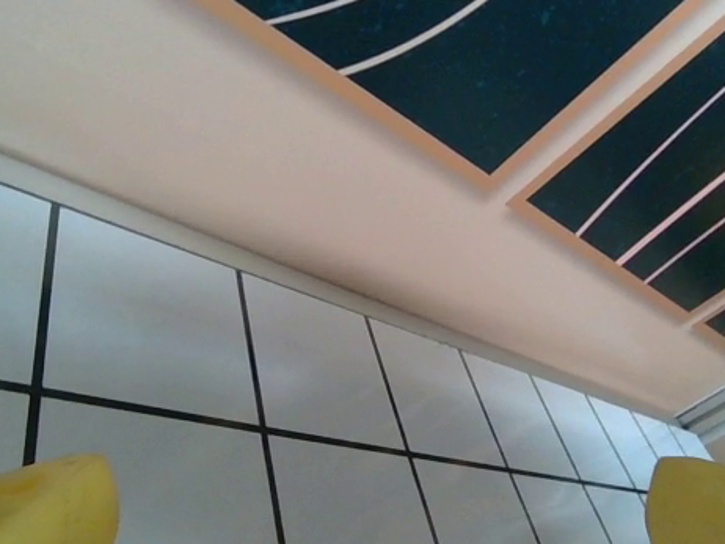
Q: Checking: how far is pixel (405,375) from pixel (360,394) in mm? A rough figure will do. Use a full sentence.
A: Pixel (360,394) lies at a distance from pixel (405,375) of about 53 mm.
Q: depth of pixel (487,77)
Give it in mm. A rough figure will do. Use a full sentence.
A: In camera coordinates, pixel (487,77) has a depth of 345 mm.
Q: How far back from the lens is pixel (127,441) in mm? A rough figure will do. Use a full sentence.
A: Pixel (127,441) has a depth from the camera of 235 mm.
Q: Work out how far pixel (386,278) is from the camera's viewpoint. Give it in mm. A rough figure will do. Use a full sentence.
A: The camera sees pixel (386,278) at a depth of 447 mm.
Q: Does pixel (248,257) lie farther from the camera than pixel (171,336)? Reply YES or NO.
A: YES.
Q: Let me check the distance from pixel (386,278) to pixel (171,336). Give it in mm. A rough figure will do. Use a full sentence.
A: From pixel (386,278) to pixel (171,336) it is 196 mm.
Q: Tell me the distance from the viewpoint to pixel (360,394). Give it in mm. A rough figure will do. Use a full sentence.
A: The depth of pixel (360,394) is 352 mm.
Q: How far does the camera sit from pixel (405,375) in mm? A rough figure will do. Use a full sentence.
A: Pixel (405,375) lies at roughly 397 mm from the camera.
